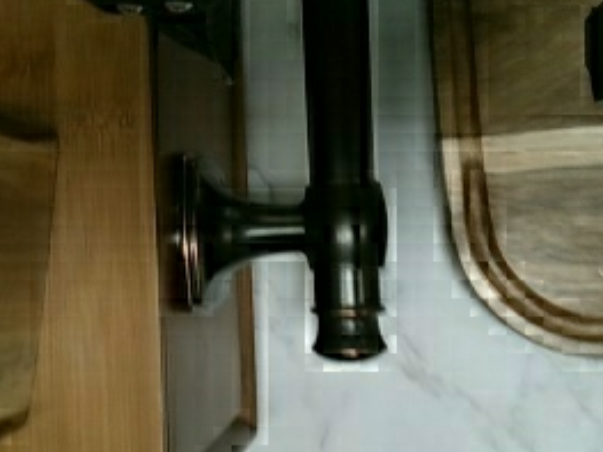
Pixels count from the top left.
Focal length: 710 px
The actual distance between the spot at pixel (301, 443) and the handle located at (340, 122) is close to 15.4 cm.
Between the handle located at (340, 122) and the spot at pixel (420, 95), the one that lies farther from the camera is the spot at pixel (420, 95).
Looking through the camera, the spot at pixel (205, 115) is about 24.9 cm away.
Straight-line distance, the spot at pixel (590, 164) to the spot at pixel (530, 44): 5.3 cm.
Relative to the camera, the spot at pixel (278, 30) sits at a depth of 31.3 cm.
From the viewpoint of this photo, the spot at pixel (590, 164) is 28.4 cm away.
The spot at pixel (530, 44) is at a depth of 28.7 cm.
